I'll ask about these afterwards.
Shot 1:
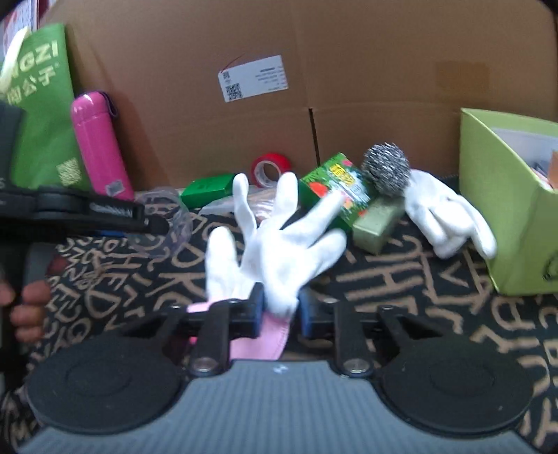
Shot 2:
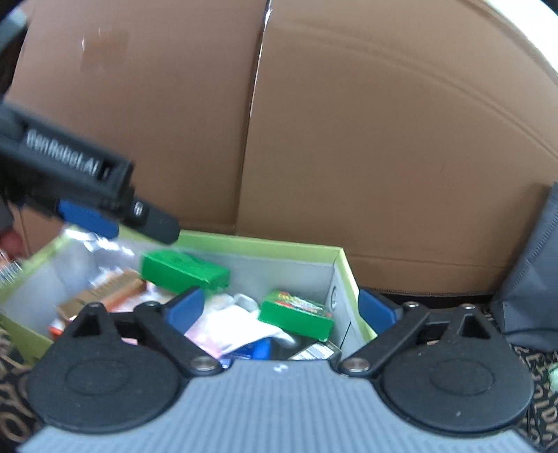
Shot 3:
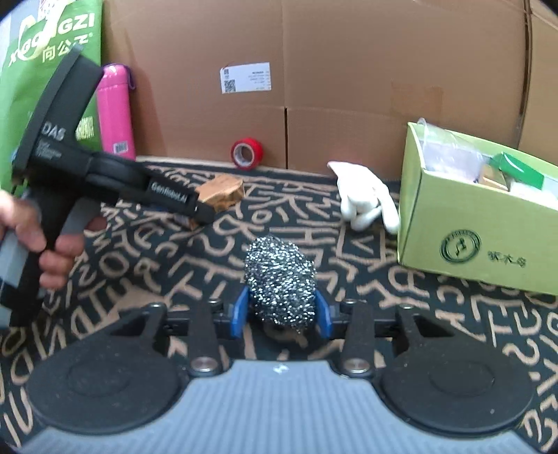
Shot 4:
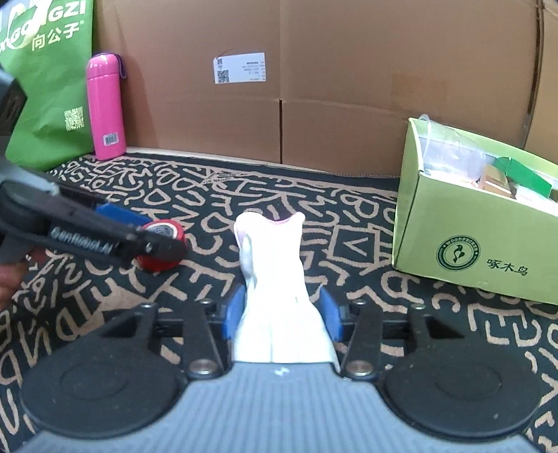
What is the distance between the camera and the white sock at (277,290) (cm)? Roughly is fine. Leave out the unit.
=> 13
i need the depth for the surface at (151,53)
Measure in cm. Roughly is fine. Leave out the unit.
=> 33
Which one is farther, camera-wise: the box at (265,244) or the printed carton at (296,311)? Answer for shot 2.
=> box
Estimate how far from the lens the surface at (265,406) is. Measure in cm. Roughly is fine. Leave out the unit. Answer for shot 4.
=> 5
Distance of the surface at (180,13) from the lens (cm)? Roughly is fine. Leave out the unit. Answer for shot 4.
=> 28
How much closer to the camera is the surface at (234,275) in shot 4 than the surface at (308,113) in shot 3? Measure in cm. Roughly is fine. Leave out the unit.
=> 11
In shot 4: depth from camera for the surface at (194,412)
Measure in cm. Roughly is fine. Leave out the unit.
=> 4
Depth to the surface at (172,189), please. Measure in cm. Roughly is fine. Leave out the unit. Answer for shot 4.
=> 32
